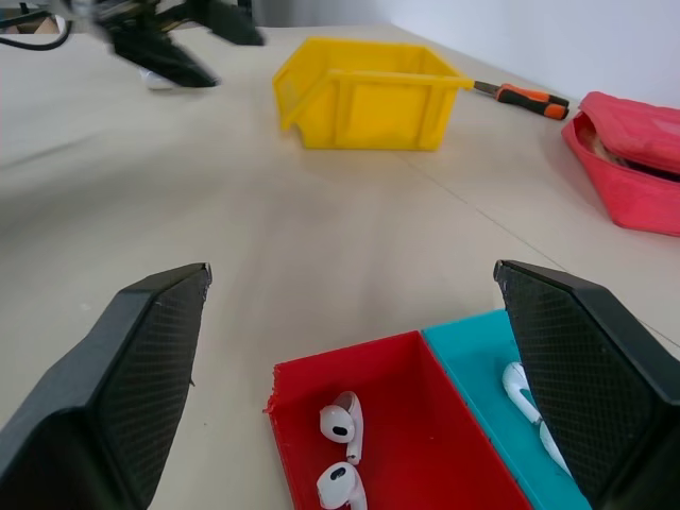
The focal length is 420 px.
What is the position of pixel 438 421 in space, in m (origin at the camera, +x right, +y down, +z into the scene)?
(0.052, 0.085, 0.210)

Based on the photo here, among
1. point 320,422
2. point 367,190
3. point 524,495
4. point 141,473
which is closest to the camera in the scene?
point 141,473

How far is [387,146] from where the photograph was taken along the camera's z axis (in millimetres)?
460

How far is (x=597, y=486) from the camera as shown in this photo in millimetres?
66

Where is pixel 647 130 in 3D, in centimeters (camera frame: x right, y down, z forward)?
(32.7, -12.8, 43.5)

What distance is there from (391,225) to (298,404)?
0.615 ft

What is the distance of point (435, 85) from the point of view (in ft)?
1.370

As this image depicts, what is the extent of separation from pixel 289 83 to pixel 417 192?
0.191 metres

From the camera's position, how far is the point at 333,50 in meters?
0.487

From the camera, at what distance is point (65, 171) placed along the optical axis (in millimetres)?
358

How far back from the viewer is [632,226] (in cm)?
40.1

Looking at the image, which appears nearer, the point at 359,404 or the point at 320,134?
the point at 359,404

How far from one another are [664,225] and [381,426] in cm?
36.5

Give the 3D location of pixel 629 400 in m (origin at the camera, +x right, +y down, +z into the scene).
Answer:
(0.042, 0.021, 0.060)

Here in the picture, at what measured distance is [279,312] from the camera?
26.5 centimetres

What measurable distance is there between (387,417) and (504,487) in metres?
0.062

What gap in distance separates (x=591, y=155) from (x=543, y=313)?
456mm

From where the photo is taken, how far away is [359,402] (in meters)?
0.218

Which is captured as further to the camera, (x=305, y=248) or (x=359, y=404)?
(x=305, y=248)

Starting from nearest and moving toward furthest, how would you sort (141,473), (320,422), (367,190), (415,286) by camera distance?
(141,473) < (320,422) < (415,286) < (367,190)

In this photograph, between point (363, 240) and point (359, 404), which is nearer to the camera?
point (359, 404)

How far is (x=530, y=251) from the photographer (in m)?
0.352

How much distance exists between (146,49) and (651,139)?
0.450 m
